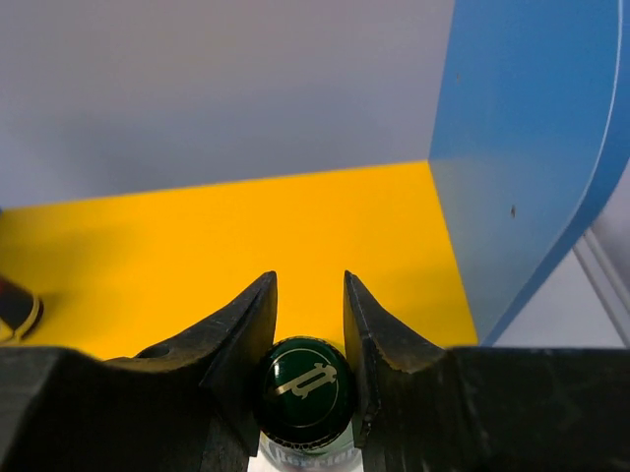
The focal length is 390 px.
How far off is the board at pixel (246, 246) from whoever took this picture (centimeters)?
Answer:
37 cm
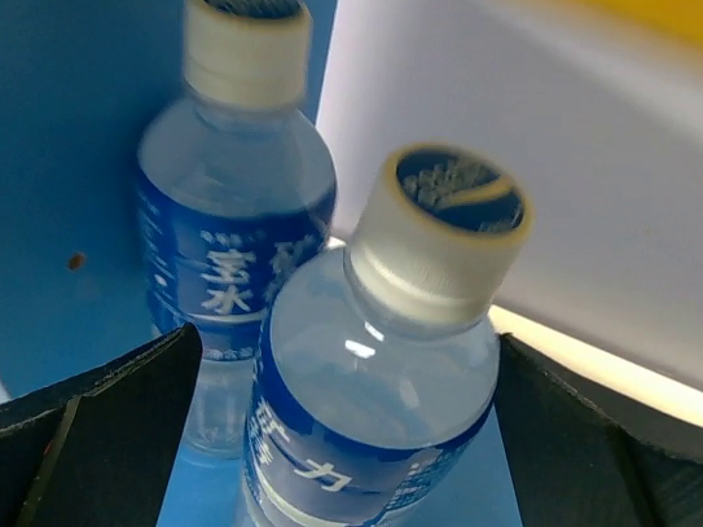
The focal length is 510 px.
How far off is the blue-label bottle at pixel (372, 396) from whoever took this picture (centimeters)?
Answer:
10 cm
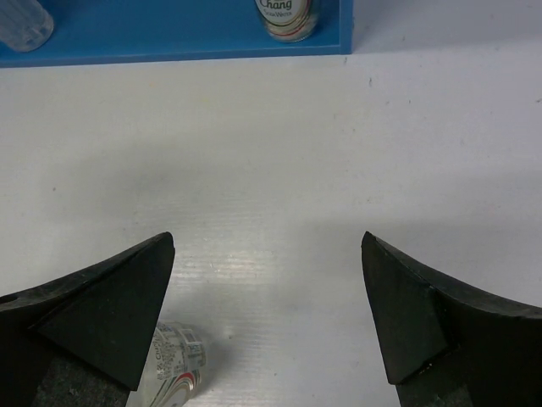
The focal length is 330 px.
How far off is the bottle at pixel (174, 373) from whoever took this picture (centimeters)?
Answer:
20 cm
